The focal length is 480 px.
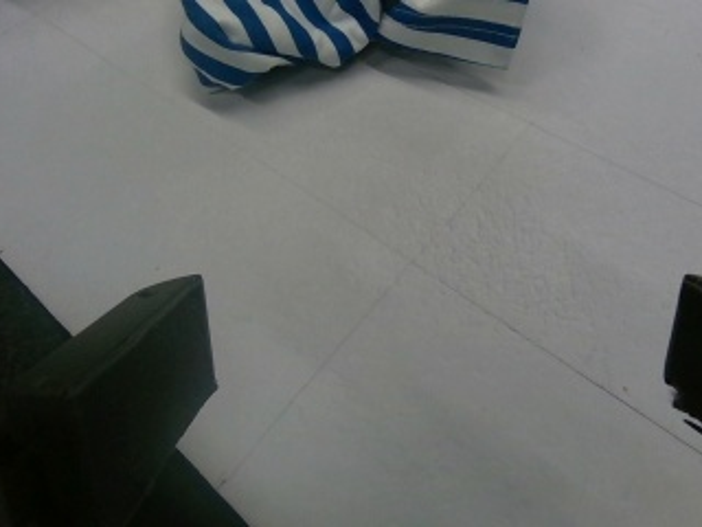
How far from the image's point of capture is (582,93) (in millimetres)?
225

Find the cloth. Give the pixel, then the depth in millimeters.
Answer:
(314, 27), 236 millimeters

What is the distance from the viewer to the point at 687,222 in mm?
184

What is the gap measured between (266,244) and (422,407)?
0.096m

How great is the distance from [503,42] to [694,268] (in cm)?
13.0

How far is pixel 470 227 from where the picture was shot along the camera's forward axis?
0.199 metres

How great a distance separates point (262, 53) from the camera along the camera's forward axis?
0.230 metres

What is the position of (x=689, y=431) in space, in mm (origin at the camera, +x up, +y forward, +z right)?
(-56, 148, 113)

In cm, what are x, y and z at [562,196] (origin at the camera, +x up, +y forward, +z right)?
(2.9, 19.9, 9.2)

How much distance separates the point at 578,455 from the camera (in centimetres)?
15.2

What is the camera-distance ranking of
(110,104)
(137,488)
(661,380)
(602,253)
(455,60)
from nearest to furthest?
(137,488), (661,380), (602,253), (455,60), (110,104)

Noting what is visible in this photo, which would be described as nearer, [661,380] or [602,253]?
[661,380]

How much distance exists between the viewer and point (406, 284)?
0.192 meters

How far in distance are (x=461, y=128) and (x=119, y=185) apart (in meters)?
0.168

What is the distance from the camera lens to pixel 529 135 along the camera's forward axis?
21.7 cm

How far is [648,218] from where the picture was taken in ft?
0.614

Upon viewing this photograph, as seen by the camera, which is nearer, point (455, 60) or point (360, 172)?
point (360, 172)

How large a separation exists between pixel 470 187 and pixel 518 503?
12.6 centimetres
